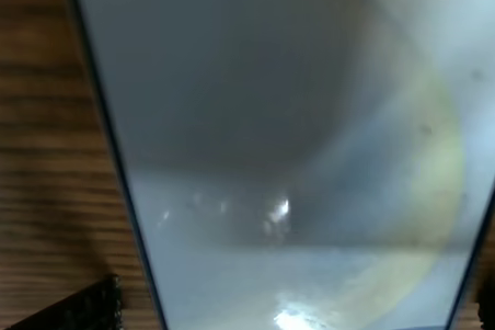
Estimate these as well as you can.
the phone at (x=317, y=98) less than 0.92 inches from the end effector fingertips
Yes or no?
No
